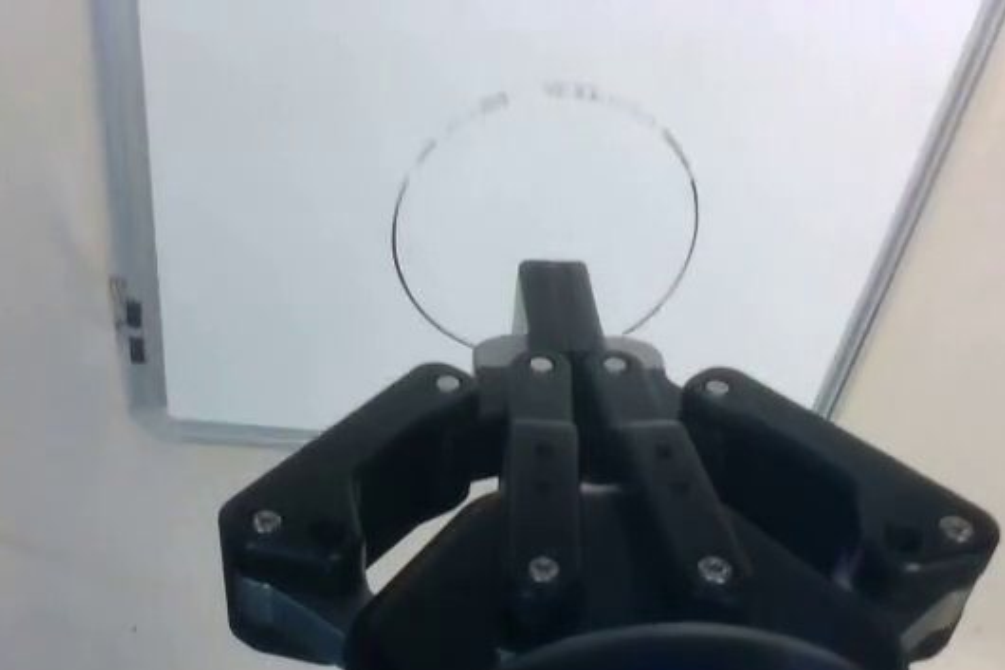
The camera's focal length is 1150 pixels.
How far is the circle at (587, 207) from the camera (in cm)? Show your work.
Real size ≈ 15.3 cm
Opposite edges: (391, 224), (699, 198)
Size in the image = √((699 − 391)² + (224 − 198)²) = 309 px
Depth = focal length × real size ÷ size in the image = 1150 × 15.3 ÷ 309 = 56.9 cm
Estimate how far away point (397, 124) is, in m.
0.549
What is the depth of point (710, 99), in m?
0.536
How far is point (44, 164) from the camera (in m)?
0.574
